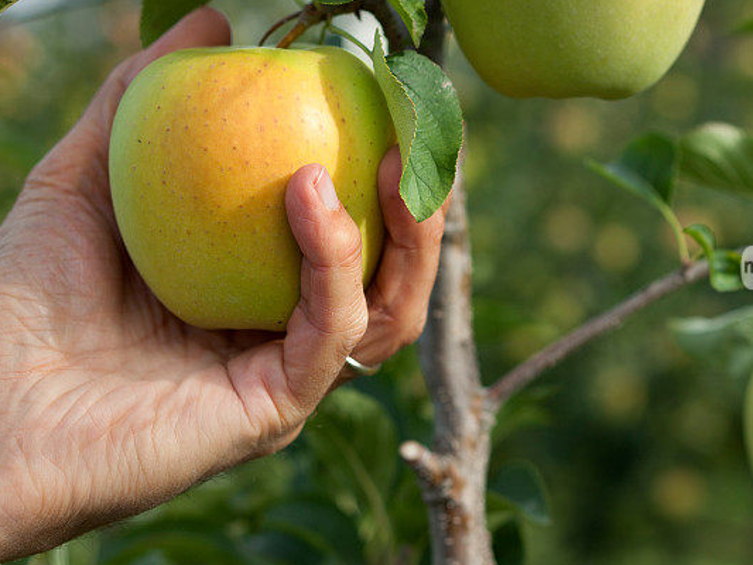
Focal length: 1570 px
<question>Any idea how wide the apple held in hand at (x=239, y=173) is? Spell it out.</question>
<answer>Seven centimetres</answer>
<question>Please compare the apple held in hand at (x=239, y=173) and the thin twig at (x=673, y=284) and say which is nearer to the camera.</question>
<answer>The apple held in hand</answer>
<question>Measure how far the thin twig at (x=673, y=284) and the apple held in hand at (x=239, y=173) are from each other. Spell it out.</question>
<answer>Fifteen centimetres</answer>
